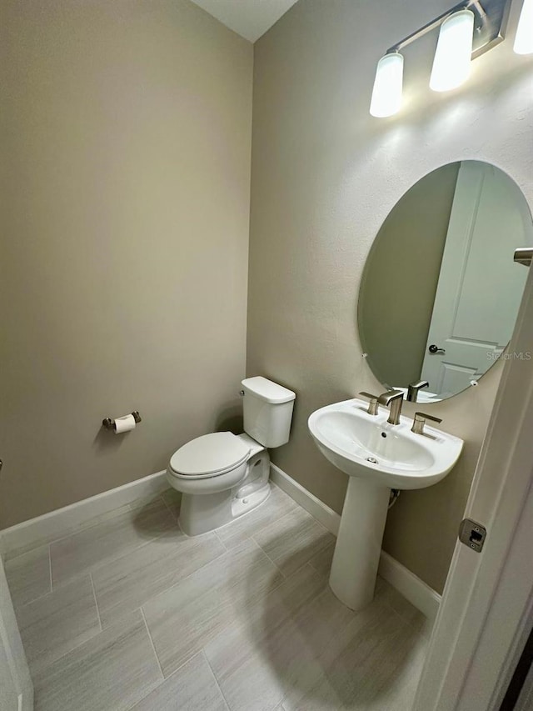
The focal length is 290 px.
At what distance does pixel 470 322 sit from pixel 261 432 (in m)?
1.22

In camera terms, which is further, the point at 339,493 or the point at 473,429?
the point at 339,493

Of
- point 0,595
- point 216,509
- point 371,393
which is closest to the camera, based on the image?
point 0,595

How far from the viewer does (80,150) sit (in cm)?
129

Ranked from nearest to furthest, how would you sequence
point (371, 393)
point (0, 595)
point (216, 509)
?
point (0, 595) < point (371, 393) < point (216, 509)

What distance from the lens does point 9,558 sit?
4.62 feet

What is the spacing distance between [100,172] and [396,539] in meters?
2.18

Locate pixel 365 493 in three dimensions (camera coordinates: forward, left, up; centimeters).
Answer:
(115, -39, -54)

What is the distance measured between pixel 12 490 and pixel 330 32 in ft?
8.48

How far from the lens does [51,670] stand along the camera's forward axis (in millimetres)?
1030

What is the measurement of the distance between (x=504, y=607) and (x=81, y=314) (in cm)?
173

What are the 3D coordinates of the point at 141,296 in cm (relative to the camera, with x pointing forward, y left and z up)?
(158, 68, 32)

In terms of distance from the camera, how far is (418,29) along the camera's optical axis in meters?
1.02

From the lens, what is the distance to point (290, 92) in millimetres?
1496

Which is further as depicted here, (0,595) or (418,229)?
(418,229)

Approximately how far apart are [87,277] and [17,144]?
54 centimetres

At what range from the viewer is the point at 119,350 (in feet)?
5.18

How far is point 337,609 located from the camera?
1.25 m

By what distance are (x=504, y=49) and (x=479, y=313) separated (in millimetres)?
764

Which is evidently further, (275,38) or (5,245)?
(275,38)

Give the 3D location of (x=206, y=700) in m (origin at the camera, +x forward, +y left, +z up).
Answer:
(0.97, 0.20, -1.15)

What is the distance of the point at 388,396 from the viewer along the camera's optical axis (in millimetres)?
1119

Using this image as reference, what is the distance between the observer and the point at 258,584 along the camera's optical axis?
1337 mm
